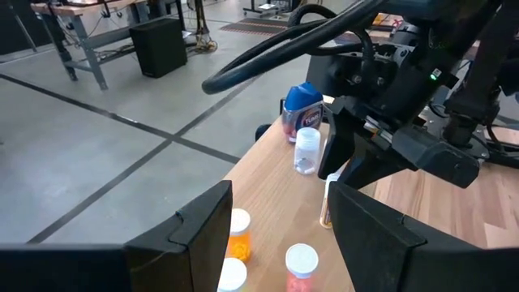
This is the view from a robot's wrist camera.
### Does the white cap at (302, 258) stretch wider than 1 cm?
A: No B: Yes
B

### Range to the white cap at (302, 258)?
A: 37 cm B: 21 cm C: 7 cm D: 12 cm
B

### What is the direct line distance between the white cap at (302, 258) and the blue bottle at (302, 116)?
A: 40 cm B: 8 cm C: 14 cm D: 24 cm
D

